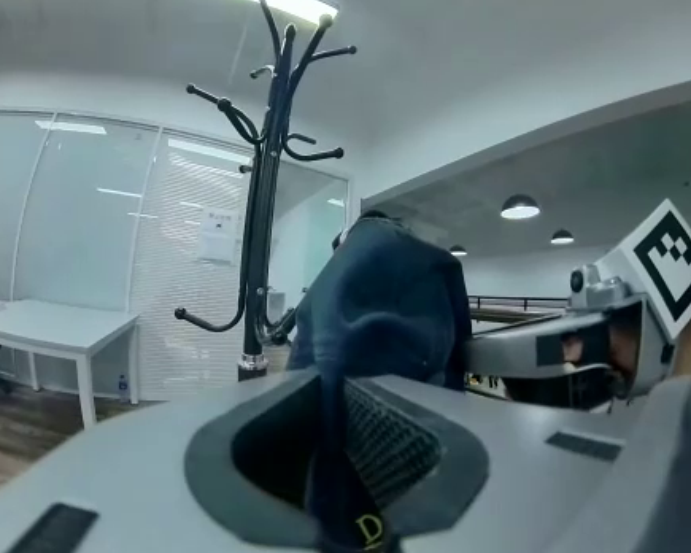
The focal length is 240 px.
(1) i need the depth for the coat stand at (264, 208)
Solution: 38.5 centimetres
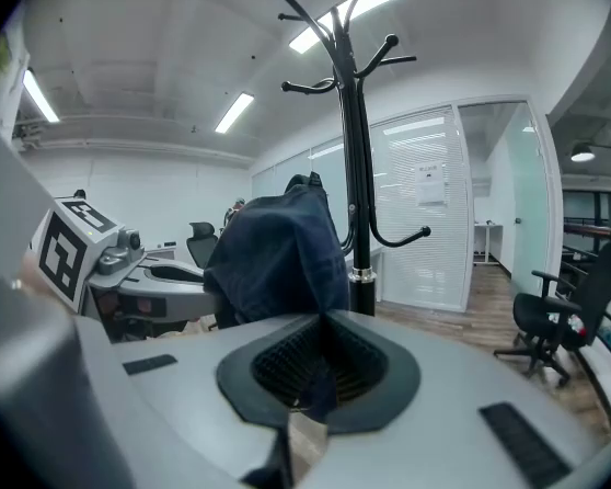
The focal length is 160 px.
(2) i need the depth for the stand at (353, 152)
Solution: 26.2 centimetres
